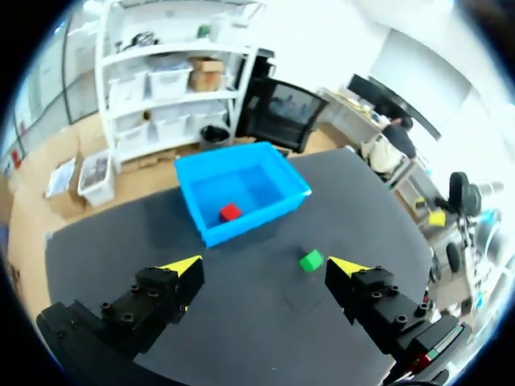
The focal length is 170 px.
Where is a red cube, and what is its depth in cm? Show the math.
Location: (231, 212)
Endpoints: (220, 217), (238, 208)
Size in the image = √((238 - 220)² + (217 - 208)²) = 20 px
True size ≈ 3.7 cm
Distance from the camera = focal length · true size / size in the image = 170 · 3.7 / 20 = 31.4 cm
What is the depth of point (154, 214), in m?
0.281
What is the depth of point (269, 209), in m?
0.280
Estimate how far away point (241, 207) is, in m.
0.351
